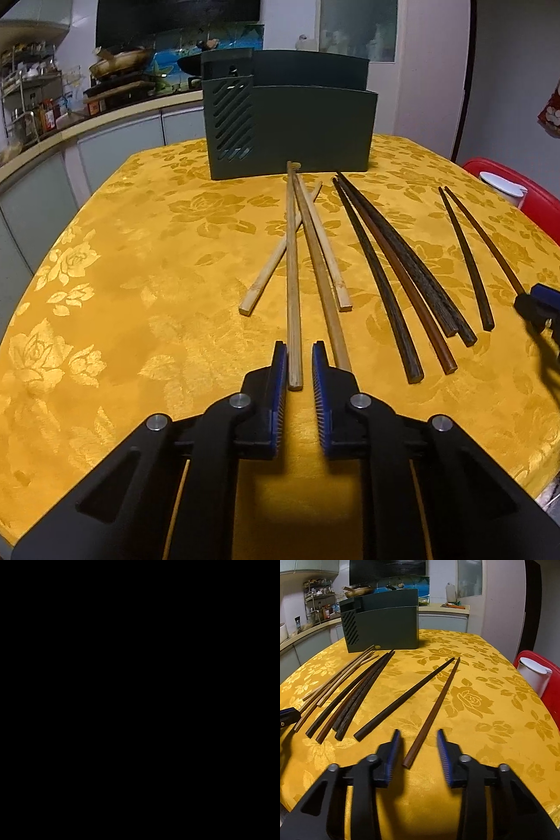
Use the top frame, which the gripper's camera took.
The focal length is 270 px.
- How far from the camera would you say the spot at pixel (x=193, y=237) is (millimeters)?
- About 210 mm from the camera.
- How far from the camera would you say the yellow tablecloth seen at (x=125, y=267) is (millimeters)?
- About 185 mm from the camera.
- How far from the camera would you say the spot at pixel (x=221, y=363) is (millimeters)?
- About 127 mm from the camera.
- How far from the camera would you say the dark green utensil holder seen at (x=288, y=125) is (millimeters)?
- About 269 mm from the camera.
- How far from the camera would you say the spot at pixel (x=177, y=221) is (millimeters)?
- About 231 mm from the camera.
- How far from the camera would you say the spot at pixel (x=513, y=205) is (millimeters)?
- About 295 mm from the camera.
